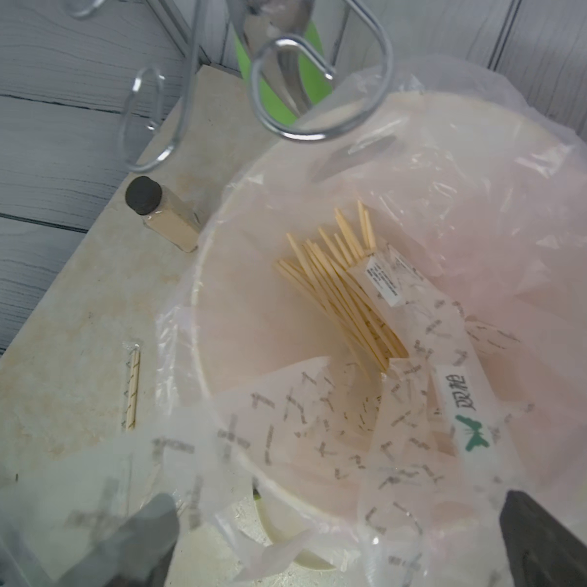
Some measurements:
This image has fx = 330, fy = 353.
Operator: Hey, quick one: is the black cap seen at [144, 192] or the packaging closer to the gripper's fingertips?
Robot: The packaging
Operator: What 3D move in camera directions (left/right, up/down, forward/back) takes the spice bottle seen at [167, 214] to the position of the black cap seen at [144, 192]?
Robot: 2.4 cm to the left; 2.3 cm up; 0.7 cm back
